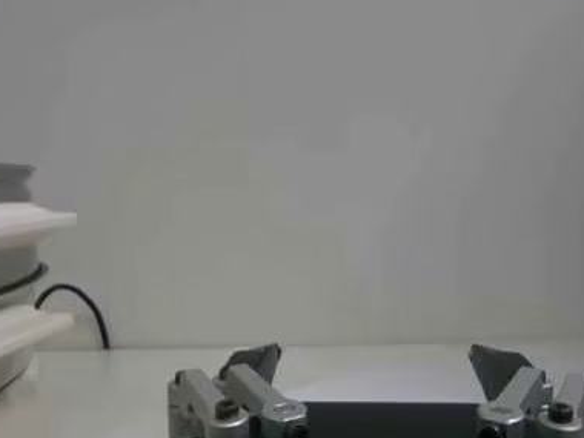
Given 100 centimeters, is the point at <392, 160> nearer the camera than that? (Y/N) Y.
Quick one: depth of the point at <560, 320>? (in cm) 57
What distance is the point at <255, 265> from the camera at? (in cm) 61
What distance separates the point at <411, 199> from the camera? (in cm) 58
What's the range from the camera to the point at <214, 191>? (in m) 0.61
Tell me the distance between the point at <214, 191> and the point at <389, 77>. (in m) 0.24
